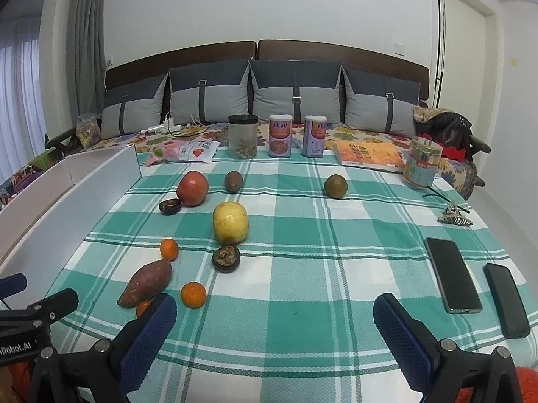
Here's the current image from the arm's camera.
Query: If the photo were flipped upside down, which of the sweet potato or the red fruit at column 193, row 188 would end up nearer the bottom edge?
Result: The red fruit.
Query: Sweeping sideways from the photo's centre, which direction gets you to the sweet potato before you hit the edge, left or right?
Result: Left.
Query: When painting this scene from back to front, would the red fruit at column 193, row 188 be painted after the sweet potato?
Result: No.
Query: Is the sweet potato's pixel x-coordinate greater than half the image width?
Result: No.
